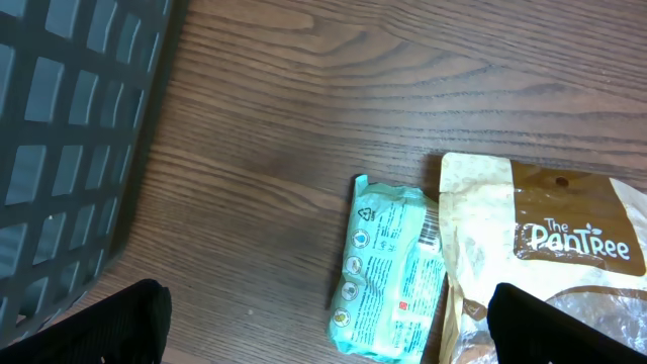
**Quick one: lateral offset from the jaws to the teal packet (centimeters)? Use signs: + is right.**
4.4

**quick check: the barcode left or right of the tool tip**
right

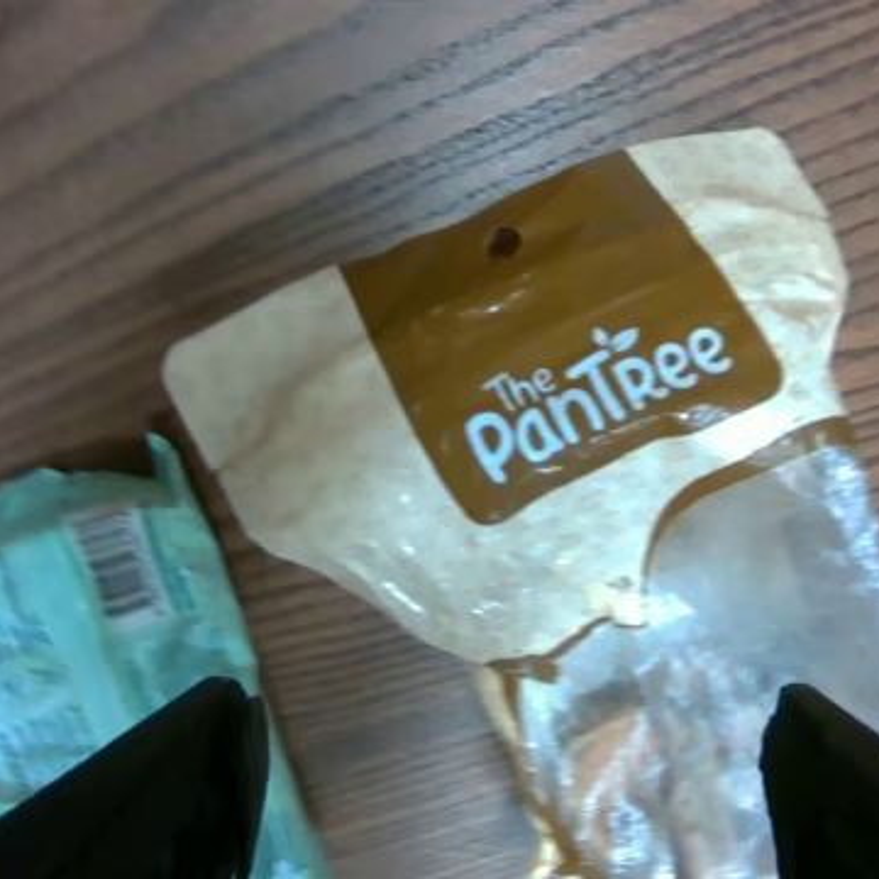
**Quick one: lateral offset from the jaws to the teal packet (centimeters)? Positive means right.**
-10.3

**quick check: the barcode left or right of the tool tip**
left

